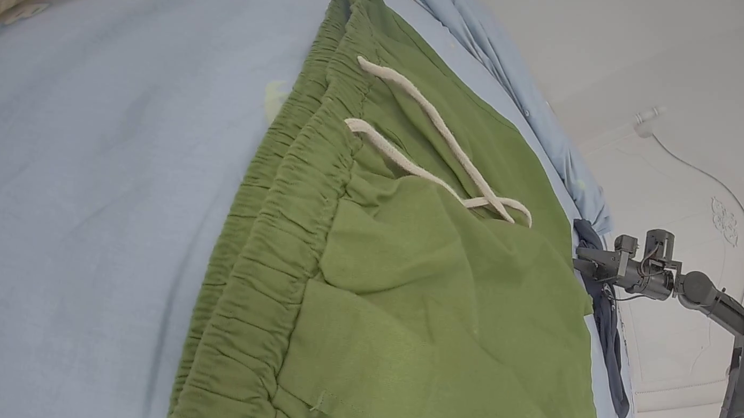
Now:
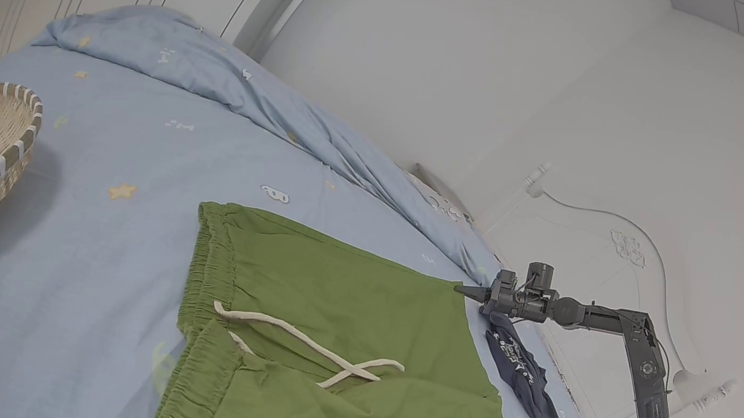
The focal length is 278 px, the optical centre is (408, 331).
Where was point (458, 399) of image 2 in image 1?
[571, 282]
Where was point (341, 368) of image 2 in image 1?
[479, 193]
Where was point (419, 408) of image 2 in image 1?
[541, 273]
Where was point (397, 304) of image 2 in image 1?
[517, 170]
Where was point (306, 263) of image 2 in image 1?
[441, 85]
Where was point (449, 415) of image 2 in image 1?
[559, 296]
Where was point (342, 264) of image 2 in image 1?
[471, 105]
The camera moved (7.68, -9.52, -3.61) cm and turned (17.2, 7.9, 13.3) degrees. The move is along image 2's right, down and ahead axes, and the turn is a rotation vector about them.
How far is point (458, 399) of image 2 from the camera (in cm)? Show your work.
Match in image 1: (571, 282)
Lens distortion: too large to triangulate
Depth ~ 37.4 cm
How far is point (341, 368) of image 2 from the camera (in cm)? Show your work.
Match in image 1: (479, 193)
Lens distortion: too large to triangulate
Depth ~ 28.8 cm
